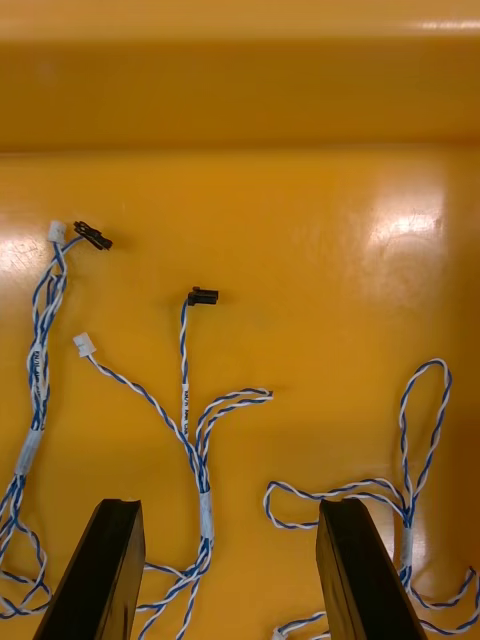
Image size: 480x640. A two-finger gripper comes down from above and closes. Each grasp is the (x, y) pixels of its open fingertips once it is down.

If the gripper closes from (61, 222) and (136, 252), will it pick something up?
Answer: Yes

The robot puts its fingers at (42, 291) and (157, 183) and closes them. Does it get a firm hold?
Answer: No

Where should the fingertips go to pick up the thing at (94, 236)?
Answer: [[24, 204], [172, 270]]

